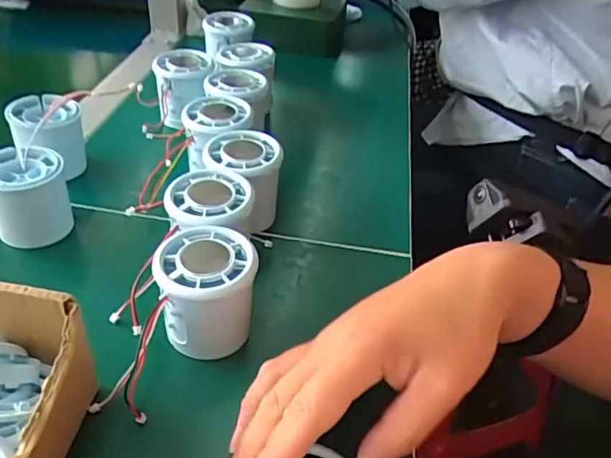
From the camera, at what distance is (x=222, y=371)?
330 mm

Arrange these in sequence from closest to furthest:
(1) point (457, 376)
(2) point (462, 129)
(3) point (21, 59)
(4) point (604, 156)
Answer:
(1) point (457, 376)
(4) point (604, 156)
(2) point (462, 129)
(3) point (21, 59)

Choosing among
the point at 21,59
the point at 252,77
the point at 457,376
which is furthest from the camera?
the point at 21,59

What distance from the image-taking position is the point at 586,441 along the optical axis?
2.947 ft

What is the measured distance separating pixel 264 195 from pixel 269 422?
0.184m

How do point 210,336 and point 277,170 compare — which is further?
point 277,170

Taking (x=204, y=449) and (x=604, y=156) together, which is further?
(x=604, y=156)

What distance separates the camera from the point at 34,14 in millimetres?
878

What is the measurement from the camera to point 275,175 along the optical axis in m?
0.389

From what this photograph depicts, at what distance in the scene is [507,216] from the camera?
0.330m

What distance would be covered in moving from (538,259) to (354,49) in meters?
0.524

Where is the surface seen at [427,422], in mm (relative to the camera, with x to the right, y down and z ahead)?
(57, 91, 253)

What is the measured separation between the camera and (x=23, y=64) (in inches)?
38.60

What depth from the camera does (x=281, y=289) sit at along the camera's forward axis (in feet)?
1.240

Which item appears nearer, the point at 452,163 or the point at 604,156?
the point at 604,156

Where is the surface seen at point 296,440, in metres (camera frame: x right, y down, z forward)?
(-0.004, 0.093, 0.235)

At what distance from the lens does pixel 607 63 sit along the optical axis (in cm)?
64.0

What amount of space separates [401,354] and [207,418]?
120mm

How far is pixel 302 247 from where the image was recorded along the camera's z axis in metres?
0.408

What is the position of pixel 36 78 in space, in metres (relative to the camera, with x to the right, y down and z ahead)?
(-0.496, -0.277, 1.006)

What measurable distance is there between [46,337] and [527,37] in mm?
614

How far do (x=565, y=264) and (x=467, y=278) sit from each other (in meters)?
0.070

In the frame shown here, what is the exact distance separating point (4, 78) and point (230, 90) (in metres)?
0.751
